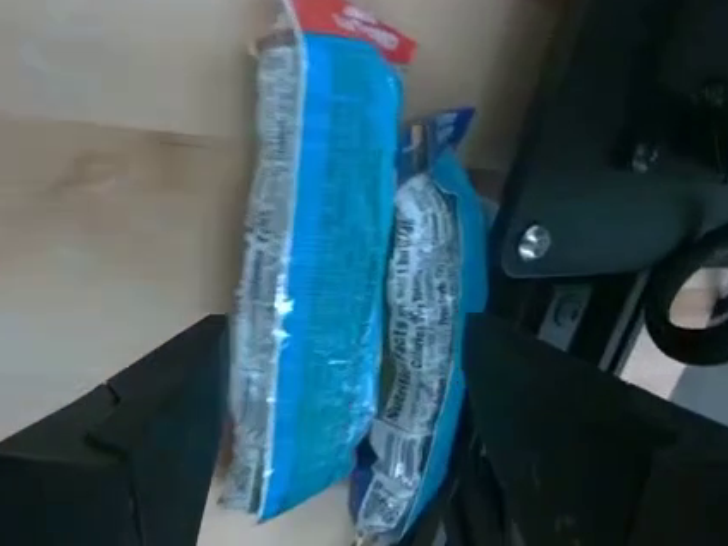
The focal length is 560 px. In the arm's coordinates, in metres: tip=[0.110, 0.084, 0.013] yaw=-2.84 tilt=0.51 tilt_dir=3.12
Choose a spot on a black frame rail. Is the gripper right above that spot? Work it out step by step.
Black frame rail: at (603, 151)
Going straight down, the gripper lands at: (326, 306)
Error right in the picture ≈ 0.082 m
Error up in the picture ≈ 0.020 m
Picture right, in the arm's axes = (cos(yaw), sin(yaw)) = (cos(-2.84), sin(-2.84)) = (-0.955, -0.297)
Picture up, in the arm's axes = (-sin(yaw), cos(yaw)) = (0.297, -0.955)
Move = error right × picture right + error up × picture up = 0.082 × (-0.955, -0.297) + 0.020 × (0.297, -0.955) = (-0.072, -0.043) m
Goal = tip + move = (0.110, 0.084) + (-0.072, -0.043) = (0.038, 0.041) m
Distance to move = √((-0.072)² + (-0.043)²) = 0.084 m
Lined up (within 0.02 m)? 0.084 ≥ 0.02, so no
